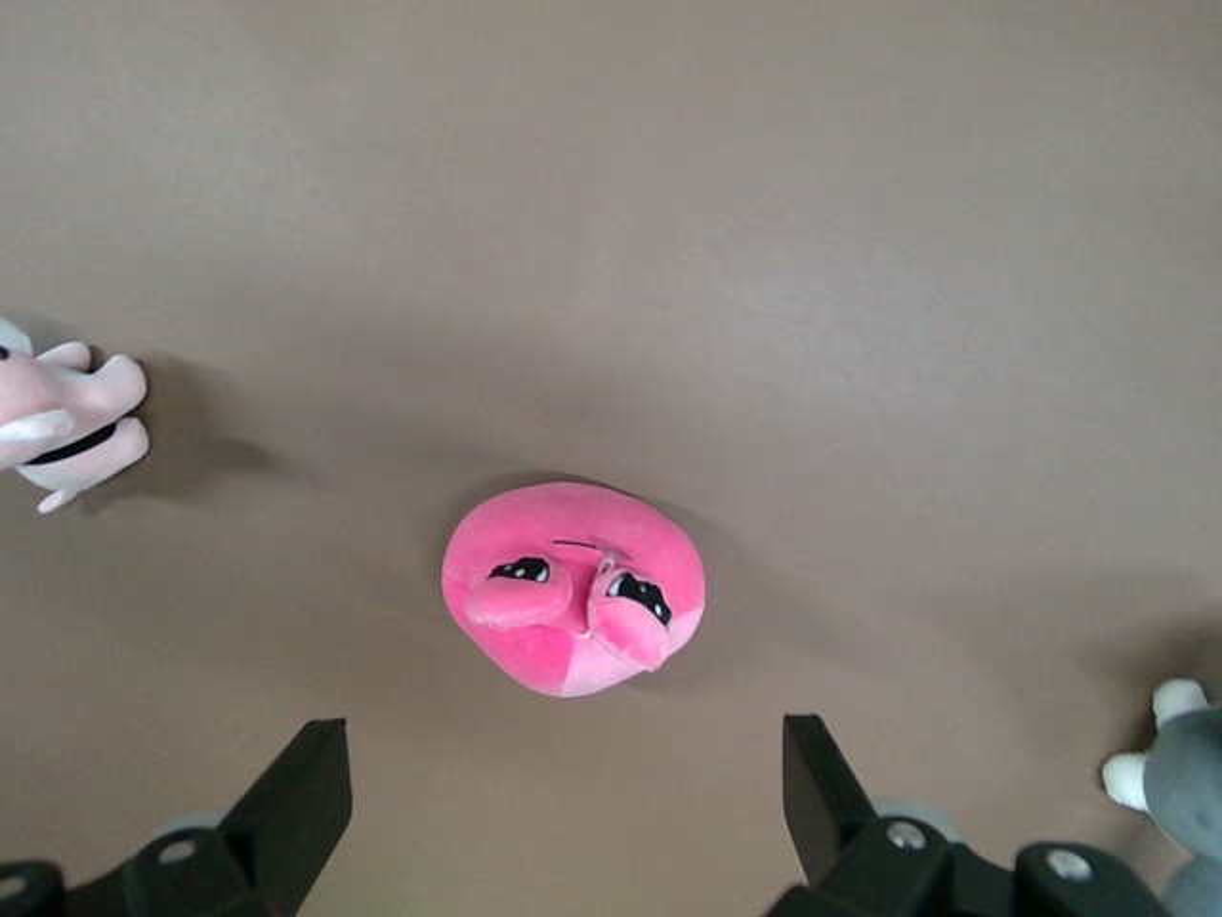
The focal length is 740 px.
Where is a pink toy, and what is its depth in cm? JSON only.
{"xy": [573, 587], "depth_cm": 45.8}
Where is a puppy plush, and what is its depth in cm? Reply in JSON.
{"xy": [67, 426], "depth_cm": 50.9}
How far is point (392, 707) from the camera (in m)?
0.648
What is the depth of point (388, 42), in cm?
56.1
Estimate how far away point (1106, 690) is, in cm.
58.1
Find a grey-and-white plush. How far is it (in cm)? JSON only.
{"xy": [1184, 784], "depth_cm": 52.1}
